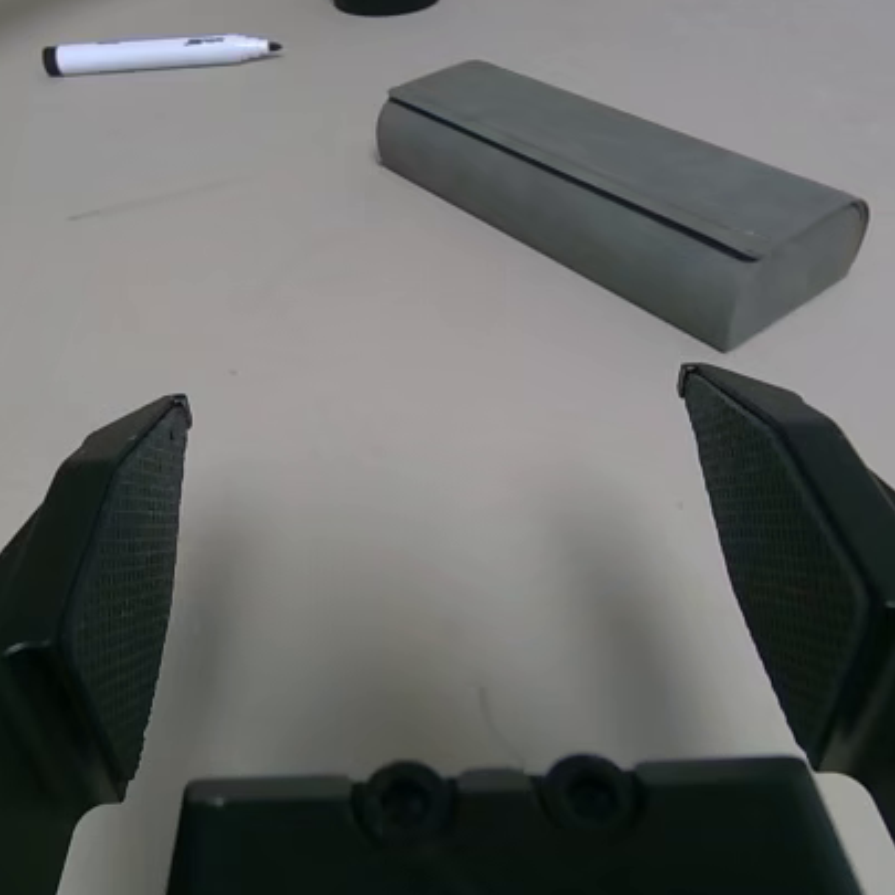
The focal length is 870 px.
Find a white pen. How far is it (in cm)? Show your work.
Location: (96, 58)
Endpoints: (43, 61), (279, 45)
Span in pixels = √((279 - 43)² + (61 - 45)²) = 237 px
True span ≈ 11.3 cm
Distance from the camera = focal length × true span / span in pixels = 870 × 11.3 / 237 = 41.5 cm
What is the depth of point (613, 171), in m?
0.248
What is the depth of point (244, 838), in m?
0.061
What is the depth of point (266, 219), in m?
0.296
